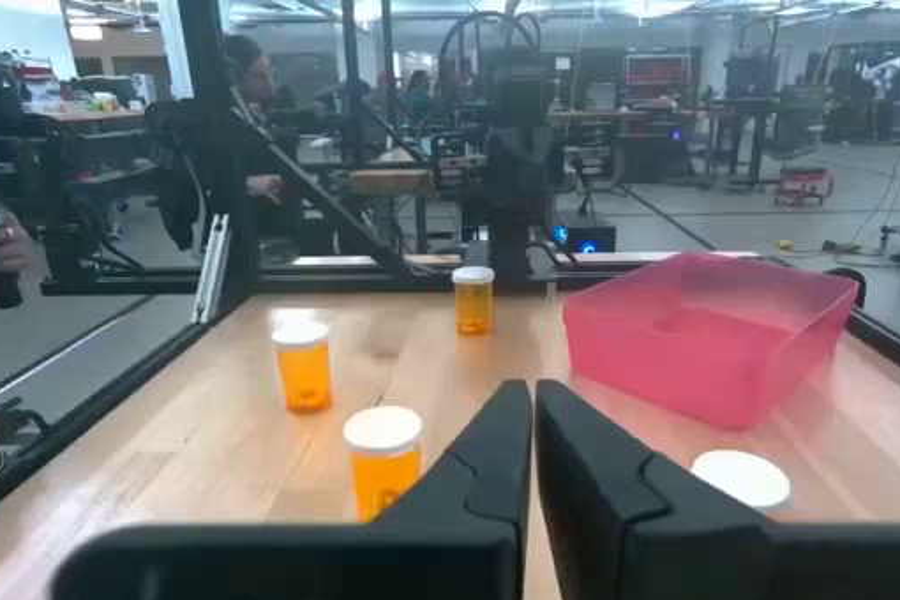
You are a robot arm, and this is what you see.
Is the gripper currently to the right of the white cap near (383,426), so that it must move left?
Answer: yes
To center the gripper's aim on the white cap near (383,426), which vertical direction in the camera picture? Use a full sentence.
Answer: As shown by the wrist cam, the gripper reaches the white cap near (383,426) in aim by moving down.
What forward advance puts the fingertips level with the white cap near (383,426)? (in m) Use a full sentence.
Answer: Ignoring sideways offset, the white cap near (383,426) is ahead of the fingertips along the gripper's axis by 0.194 m.
